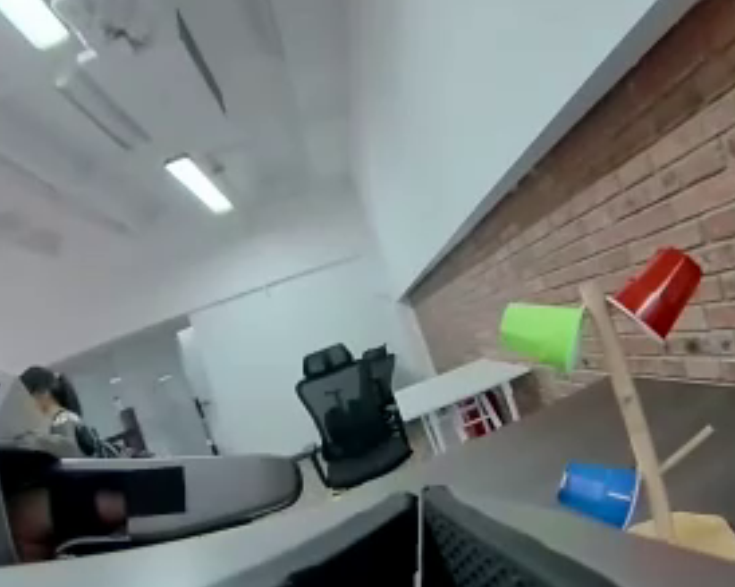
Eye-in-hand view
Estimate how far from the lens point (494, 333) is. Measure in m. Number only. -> 2.12
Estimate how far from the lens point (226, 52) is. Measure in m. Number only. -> 2.53
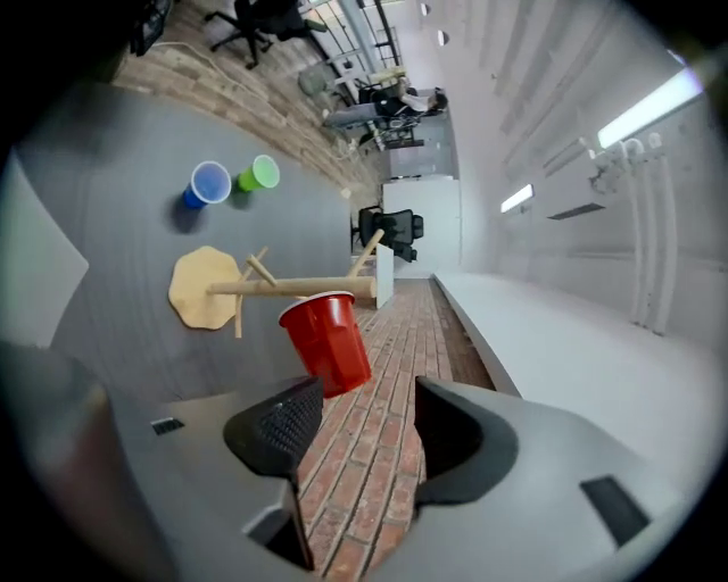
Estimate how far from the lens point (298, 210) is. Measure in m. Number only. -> 0.53
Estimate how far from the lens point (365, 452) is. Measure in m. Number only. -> 0.35
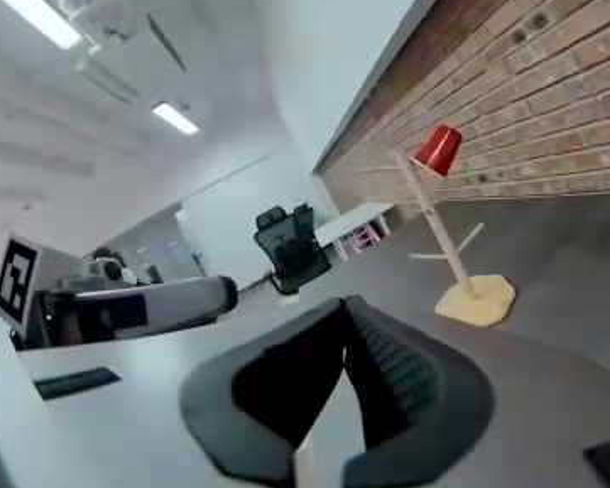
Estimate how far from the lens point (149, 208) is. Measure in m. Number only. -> 4.73
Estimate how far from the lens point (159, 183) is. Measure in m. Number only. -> 4.64
